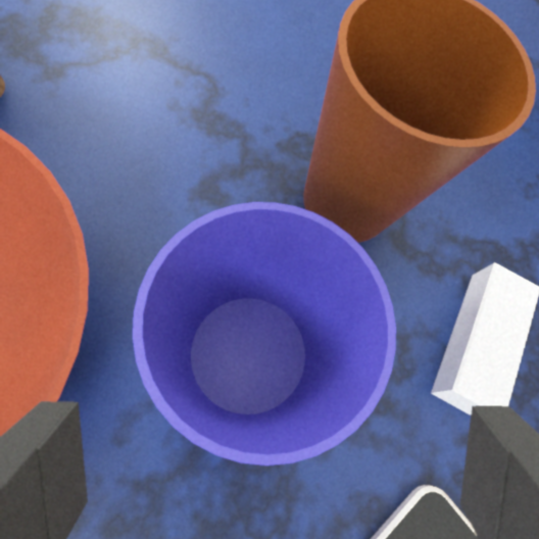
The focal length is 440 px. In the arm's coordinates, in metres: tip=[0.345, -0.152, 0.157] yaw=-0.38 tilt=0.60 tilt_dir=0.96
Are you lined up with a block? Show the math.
Block: at (487, 340)
Where the gripper would land if lowered vertically: (246, 442)
Offset right in the picture: about 0.126 m
Offset up in the picture: about 0.047 m
Picture right, in the arm's axes = (cos(yaw), sin(yaw)) = (cos(-0.38), sin(-0.38)) = (0.929, -0.371)
Picture up, in the arm's axes = (-sin(yaw), cos(yaw)) = (0.371, 0.929)
Move = offset right * picture right + offset up * picture up = 0.126 * (0.929, -0.371) + 0.047 * (0.371, 0.929) = (0.134, -0.003) m
Target = tip + move = (0.345, -0.152) + (0.134, -0.003) = (0.479, -0.155) m
Distance to move = sqrt(0.134^2 + (-0.003)^2) = 0.134 m
Lined up (within 0.02 m)? 0.134 >= 0.02, so no
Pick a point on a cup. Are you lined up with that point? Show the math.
Cup: at (264, 333)
Where the gripper would land if lowered vertically: (246, 442)
Offset right in the picture: about 0.014 m
Offset up in the picture: about 0.050 m
Picture right, in the arm's axes = (cos(yaw), sin(yaw)) = (cos(-0.38), sin(-0.38)) = (0.929, -0.371)
Picture up, in the arm's axes = (-sin(yaw), cos(yaw)) = (0.371, 0.929)
Move = offset right * picture right + offset up * picture up = 0.014 * (0.929, -0.371) + 0.050 * (0.371, 0.929) = (0.032, 0.041) m
Target = tip + move = (0.345, -0.152) + (0.032, 0.041) = (0.377, -0.111) m
Distance to move = sqrt(0.032^2 + 0.041^2) = 0.052 m
Lined up (within 0.02 m)? 0.052 >= 0.02, so no
